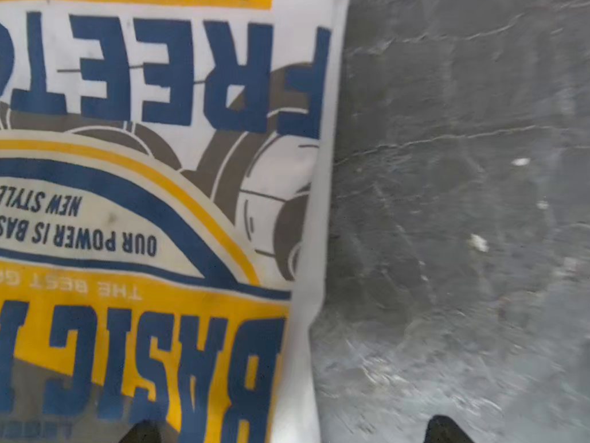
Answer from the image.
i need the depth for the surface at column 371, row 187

0.136 m.

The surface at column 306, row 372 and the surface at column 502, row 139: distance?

0.100 m.

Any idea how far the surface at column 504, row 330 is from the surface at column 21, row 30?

0.177 m.

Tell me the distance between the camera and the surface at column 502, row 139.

0.128 m.

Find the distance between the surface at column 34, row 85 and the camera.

0.121 m.

